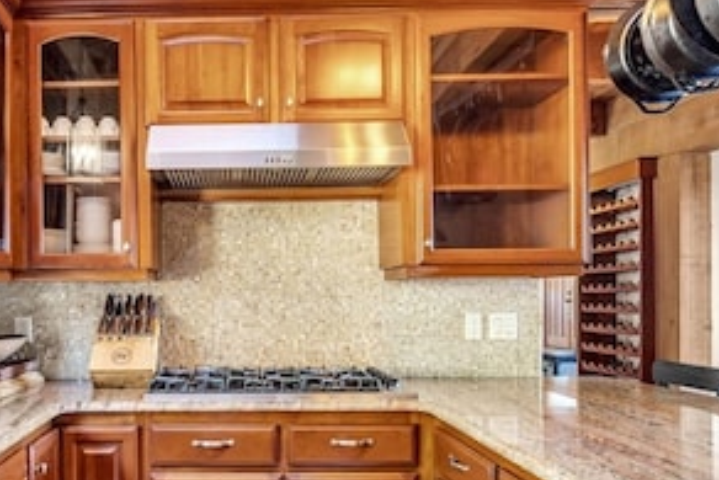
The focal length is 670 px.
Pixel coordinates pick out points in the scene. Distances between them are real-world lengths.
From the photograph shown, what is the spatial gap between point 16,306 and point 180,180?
0.89m

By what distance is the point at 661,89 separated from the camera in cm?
186

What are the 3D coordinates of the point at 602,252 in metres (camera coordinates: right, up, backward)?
(1.94, -0.15, -6.20)

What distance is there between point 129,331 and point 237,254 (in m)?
0.55

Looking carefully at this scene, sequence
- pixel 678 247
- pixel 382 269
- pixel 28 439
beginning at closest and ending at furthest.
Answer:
pixel 28 439, pixel 382 269, pixel 678 247

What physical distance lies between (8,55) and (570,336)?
22.2 ft

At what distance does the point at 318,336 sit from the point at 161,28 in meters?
1.34

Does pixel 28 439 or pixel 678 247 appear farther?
pixel 678 247

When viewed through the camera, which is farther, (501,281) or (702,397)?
(501,281)

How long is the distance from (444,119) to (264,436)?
4.48ft

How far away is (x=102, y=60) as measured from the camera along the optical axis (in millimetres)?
2473

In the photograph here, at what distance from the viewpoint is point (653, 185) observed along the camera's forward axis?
5.52 metres

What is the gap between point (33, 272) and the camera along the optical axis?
2321 mm

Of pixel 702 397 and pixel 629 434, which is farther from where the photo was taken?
pixel 702 397

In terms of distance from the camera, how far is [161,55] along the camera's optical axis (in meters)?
2.46

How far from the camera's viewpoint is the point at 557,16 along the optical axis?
2745 mm

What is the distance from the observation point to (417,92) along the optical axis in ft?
8.57

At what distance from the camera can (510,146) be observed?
2793 mm

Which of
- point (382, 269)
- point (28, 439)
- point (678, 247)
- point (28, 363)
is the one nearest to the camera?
point (28, 439)

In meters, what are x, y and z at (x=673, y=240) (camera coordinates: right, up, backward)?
(2.08, -0.04, -5.22)

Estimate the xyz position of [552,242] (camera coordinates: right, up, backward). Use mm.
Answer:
(675, -27, -2684)

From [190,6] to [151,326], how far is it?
3.97 feet

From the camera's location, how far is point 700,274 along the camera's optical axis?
5132 millimetres
